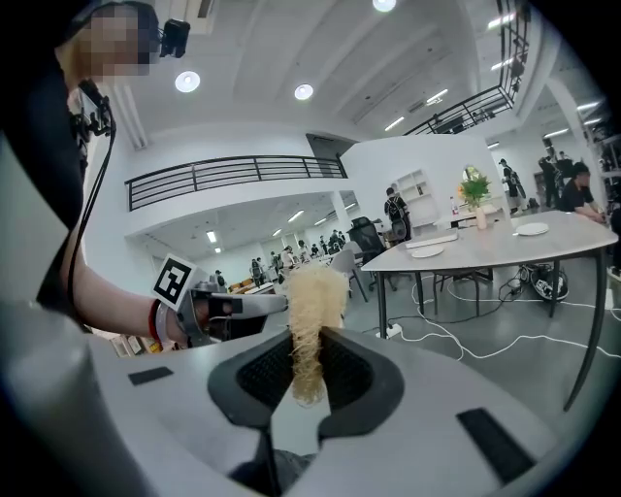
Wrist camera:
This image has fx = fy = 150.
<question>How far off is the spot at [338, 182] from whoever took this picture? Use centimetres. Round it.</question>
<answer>444 centimetres</answer>
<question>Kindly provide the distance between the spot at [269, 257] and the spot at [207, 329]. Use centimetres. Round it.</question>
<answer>629 centimetres</answer>
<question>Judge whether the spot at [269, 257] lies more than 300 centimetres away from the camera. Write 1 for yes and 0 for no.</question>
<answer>1</answer>
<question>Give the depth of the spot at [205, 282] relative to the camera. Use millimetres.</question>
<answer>181 millimetres</answer>
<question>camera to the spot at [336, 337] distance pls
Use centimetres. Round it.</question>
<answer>9 centimetres</answer>
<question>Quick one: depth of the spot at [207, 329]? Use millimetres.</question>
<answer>151 millimetres</answer>
